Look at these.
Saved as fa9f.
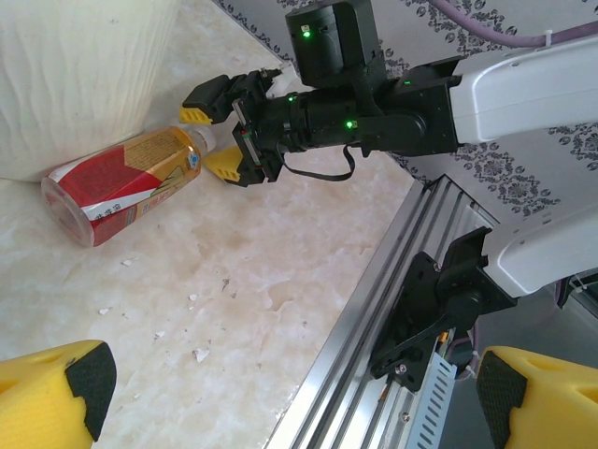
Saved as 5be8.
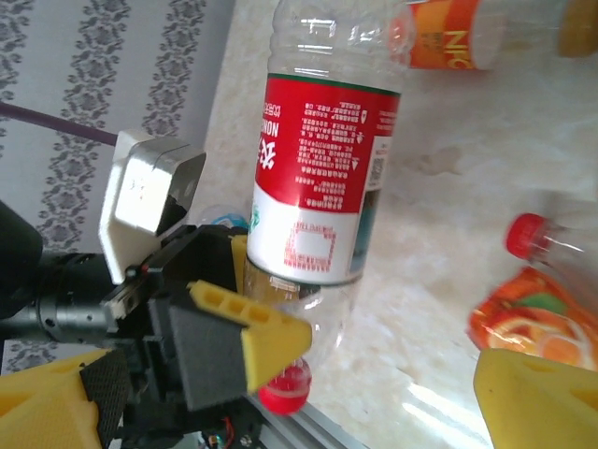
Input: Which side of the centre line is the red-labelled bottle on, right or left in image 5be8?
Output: right
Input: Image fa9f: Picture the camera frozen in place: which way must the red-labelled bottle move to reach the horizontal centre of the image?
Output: right
